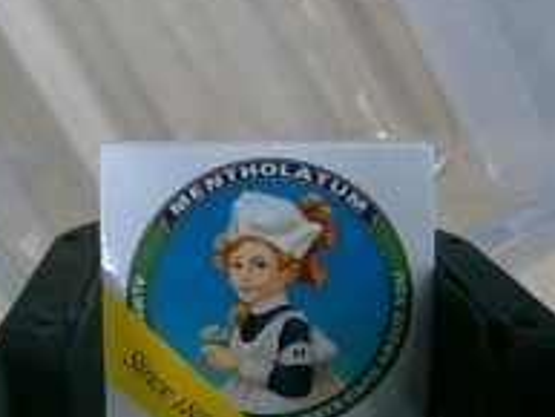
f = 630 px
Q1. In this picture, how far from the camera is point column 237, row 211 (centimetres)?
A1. approximately 8.3 centimetres

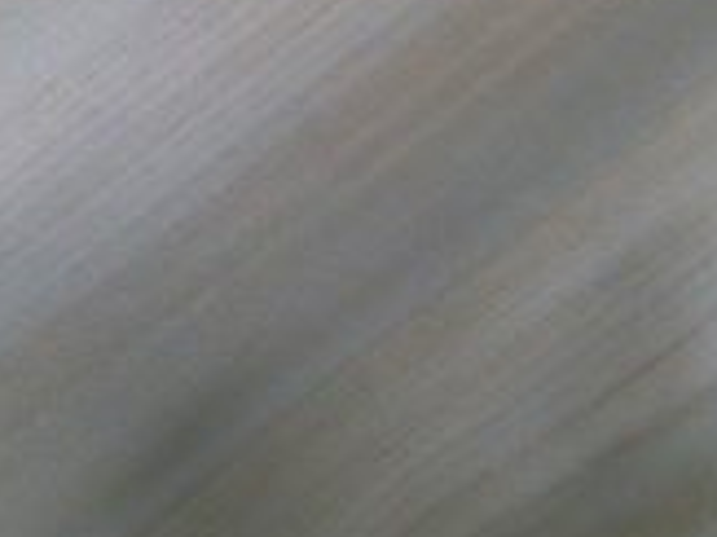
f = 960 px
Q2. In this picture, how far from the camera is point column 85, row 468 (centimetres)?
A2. approximately 12.8 centimetres

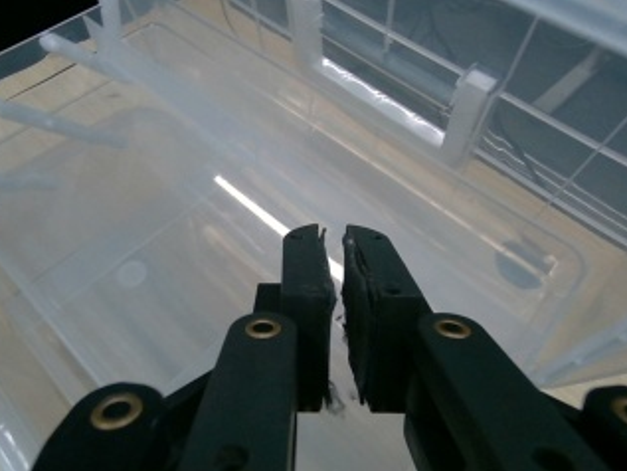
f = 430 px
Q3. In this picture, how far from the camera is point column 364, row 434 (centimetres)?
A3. approximately 30.7 centimetres

